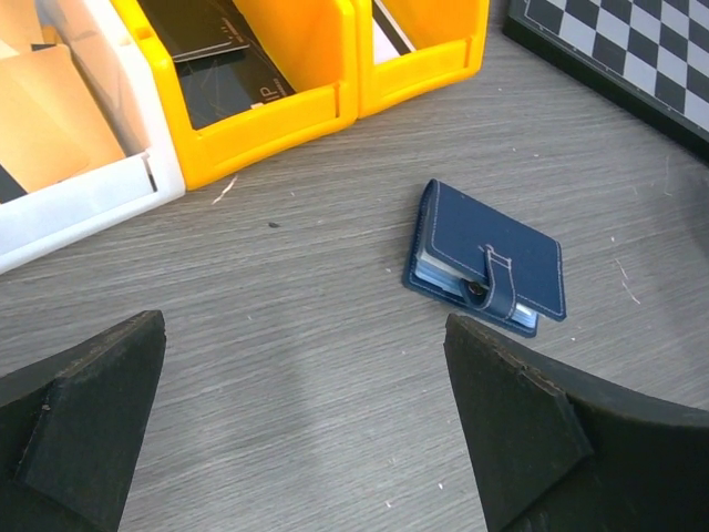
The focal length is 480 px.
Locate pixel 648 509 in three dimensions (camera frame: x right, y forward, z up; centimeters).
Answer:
(3.9, 6.6, -3.2)

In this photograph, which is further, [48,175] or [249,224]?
[249,224]

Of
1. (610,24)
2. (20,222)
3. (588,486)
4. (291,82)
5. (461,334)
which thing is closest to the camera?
(588,486)

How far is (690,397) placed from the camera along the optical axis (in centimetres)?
37.7

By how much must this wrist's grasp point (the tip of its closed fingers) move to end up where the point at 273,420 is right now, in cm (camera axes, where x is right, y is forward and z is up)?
(-2.7, 10.4, -6.4)

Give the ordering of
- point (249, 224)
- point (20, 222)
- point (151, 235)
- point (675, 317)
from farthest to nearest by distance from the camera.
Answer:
point (675, 317) → point (249, 224) → point (151, 235) → point (20, 222)

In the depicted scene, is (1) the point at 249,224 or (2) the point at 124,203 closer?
(2) the point at 124,203

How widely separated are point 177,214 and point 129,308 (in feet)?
0.199

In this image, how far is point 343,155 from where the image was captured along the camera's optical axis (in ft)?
1.070

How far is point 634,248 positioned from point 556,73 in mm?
170

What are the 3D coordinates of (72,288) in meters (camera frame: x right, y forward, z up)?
(-0.145, 0.233, -0.012)

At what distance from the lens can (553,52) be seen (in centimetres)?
43.4

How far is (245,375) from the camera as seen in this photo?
0.254 metres

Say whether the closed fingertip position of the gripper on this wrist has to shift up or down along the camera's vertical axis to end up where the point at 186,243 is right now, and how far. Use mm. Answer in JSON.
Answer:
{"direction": "up", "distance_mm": 32}

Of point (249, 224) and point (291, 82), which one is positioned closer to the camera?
point (249, 224)

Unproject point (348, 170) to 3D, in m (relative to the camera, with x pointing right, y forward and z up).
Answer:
(-0.005, 0.324, 0.065)

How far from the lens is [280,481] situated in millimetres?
244

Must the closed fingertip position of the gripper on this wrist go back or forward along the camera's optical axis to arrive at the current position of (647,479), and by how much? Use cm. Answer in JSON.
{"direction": "back", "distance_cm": 8.4}

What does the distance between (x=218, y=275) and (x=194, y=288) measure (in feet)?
0.052

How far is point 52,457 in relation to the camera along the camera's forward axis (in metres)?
0.081

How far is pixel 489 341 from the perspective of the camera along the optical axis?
4.72 inches

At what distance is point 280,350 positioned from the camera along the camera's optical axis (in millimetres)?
266

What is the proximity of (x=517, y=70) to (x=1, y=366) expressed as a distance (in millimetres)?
434

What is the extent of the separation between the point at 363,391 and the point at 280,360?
5.2 centimetres

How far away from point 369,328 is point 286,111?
13.6 cm

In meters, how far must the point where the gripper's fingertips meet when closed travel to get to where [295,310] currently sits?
0.130

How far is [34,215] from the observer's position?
0.200 meters
